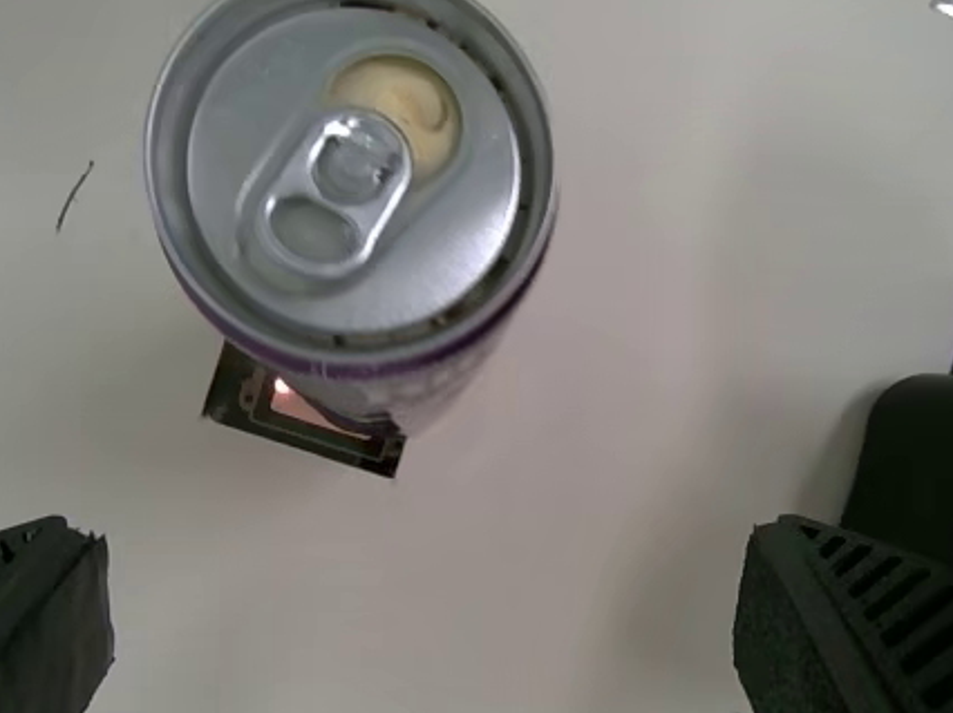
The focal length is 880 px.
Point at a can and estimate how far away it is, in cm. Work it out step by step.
Location: (352, 182)
Opposite edges: (182, 41), (519, 300)
Size in the image = sqrt((519 - 182)^2 + (300 - 41)^2) = 425 px
True size ≈ 5.6 cm
Distance = focal length * true size / size in the image = 880 * 5.6 / 425 = 11.6 cm
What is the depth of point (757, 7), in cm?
28.0
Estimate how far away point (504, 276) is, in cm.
12.0
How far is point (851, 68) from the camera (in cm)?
28.2
